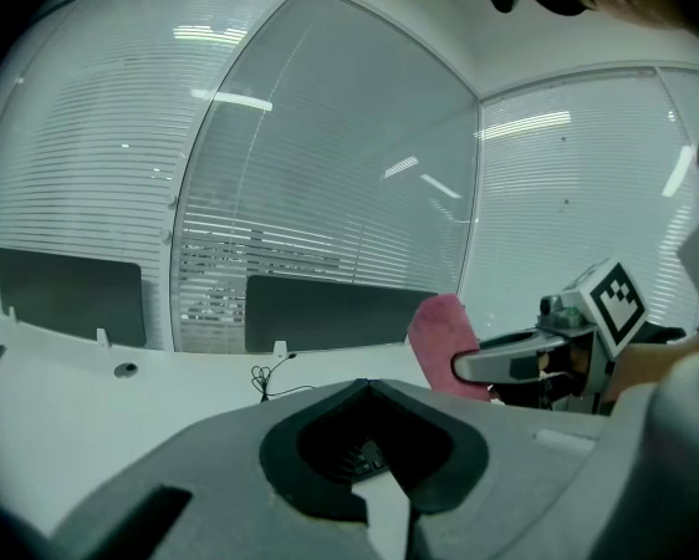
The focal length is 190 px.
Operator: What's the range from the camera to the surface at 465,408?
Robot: 0.061m
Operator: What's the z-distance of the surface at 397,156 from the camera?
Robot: 0.666m
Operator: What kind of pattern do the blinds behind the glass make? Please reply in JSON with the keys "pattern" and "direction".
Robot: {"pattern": "stripes", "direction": "horizontal"}
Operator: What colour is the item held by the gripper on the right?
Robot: The item is a dusky pink colour.
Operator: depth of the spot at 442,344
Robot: 0.161m
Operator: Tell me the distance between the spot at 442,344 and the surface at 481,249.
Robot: 0.973m
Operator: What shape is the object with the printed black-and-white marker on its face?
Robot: It is shaped like a cube.
